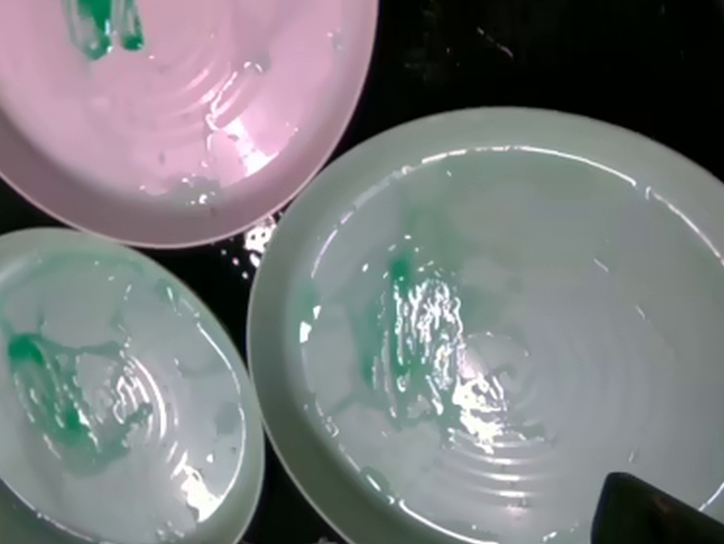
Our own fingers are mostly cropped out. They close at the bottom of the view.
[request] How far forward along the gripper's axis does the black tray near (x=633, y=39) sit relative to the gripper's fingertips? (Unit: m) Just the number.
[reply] 0.134
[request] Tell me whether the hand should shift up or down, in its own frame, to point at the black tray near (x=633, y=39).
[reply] up
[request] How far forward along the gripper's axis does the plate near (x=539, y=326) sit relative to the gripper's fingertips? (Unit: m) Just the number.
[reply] 0.124
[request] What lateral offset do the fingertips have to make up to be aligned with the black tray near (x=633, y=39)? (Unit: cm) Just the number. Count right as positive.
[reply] 10.9
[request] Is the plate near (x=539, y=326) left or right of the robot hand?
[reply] right
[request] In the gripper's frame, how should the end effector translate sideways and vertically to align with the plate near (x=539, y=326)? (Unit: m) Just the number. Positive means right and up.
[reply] (0.092, -0.029)
